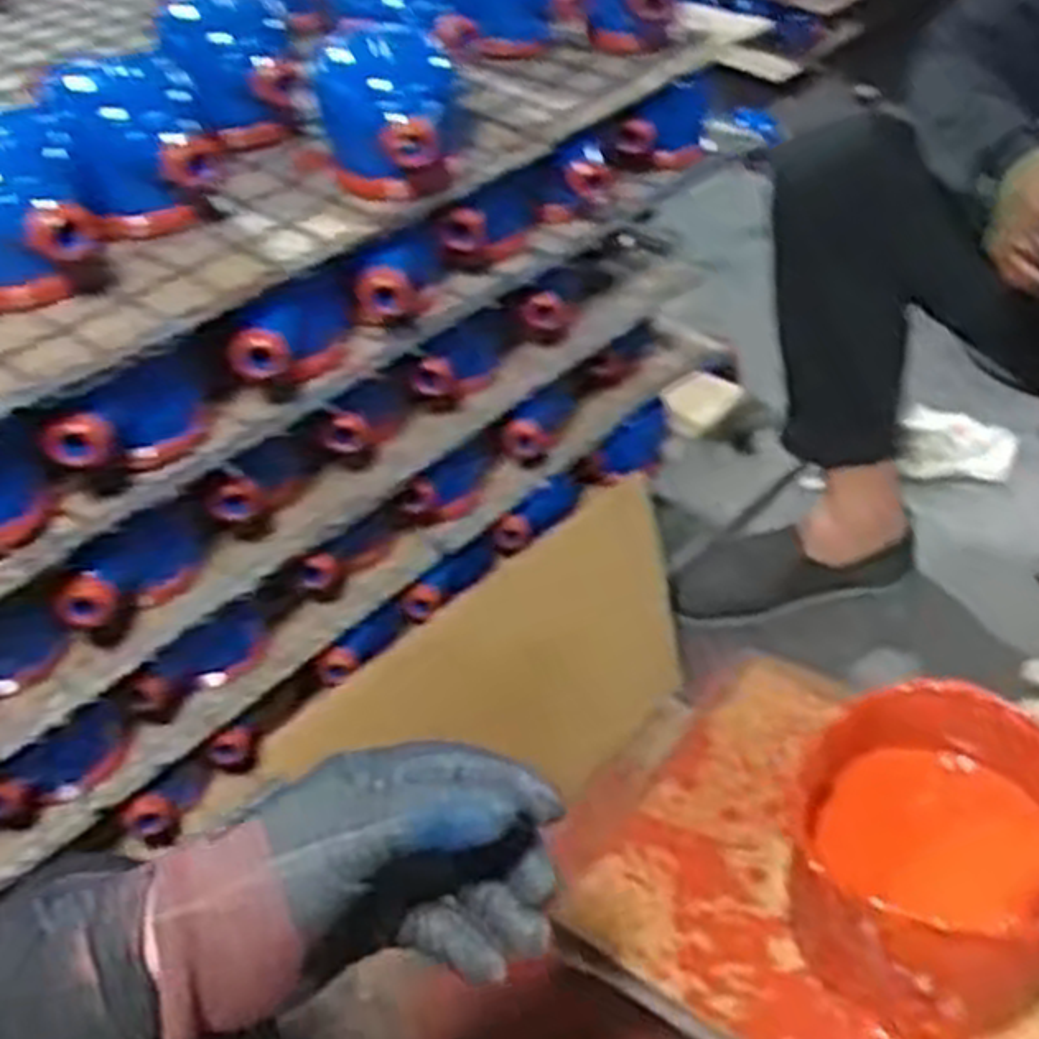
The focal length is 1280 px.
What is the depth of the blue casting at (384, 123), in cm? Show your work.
Opposite edges: (385, 25), (385, 202)
True span ≈ 10.5 cm
Span in the image = 202 - 25 = 177 px
Distance from the camera = focal length · true span / span in the image = 1280 · 10.5 / 177 = 75.9 cm
